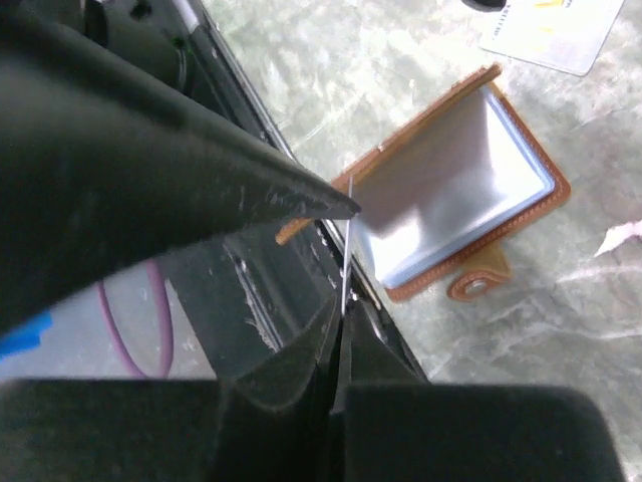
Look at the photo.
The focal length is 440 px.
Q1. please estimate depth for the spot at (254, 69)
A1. roughly 28.7 centimeters

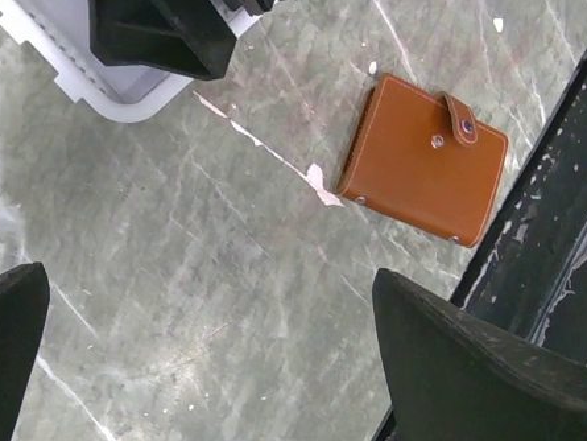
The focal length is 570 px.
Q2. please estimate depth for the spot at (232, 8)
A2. roughly 26.5 centimeters

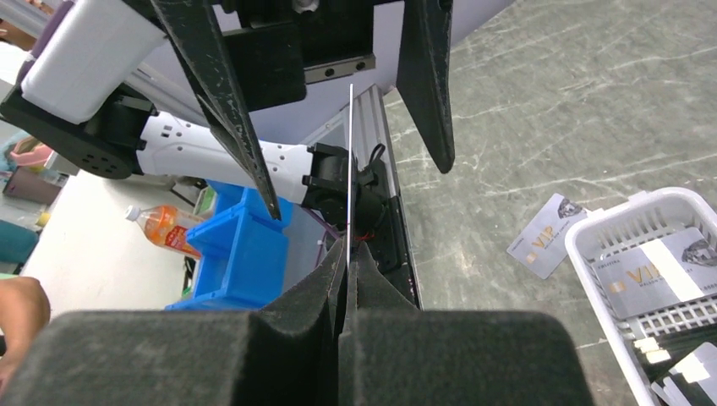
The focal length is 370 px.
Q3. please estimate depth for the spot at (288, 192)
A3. roughly 46.3 centimeters

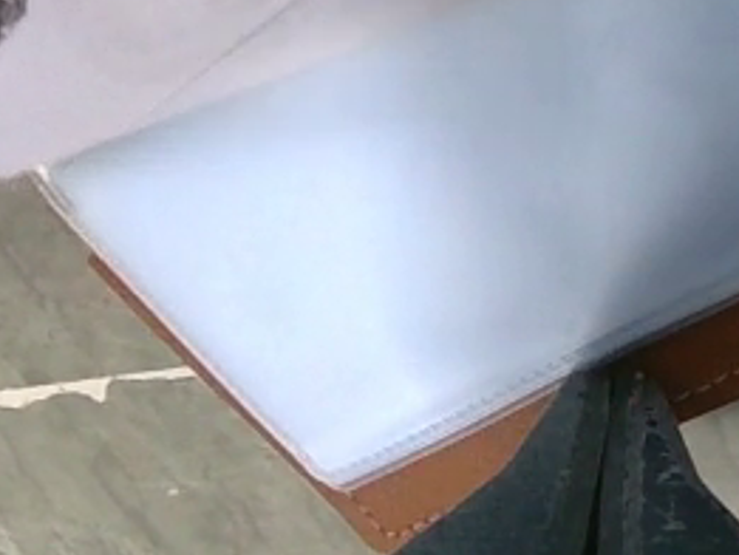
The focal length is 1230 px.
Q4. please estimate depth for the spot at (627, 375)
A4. roughly 13.7 centimeters

